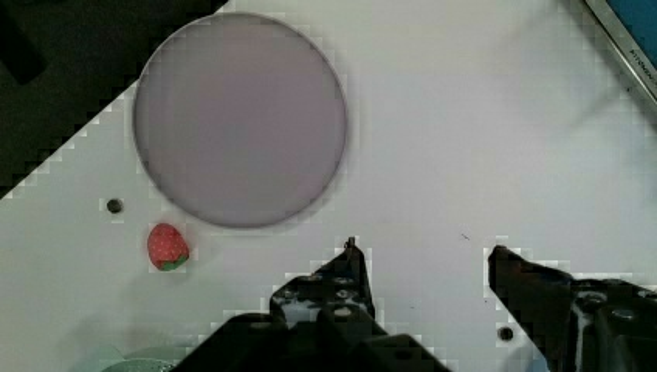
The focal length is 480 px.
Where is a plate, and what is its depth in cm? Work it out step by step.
Pixel: (239, 118)
Endpoints: (134, 120), (346, 120)
Size in the image = 346 - 134 = 212 px
Real size ≈ 21.4 cm
Depth = focal length · real size / size in the image = 480 · 21.4 / 212 = 48.5 cm
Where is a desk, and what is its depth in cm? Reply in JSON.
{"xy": [479, 140], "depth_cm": 52.2}
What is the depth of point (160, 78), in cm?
48.5
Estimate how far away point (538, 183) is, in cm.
52.7
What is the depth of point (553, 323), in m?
0.133
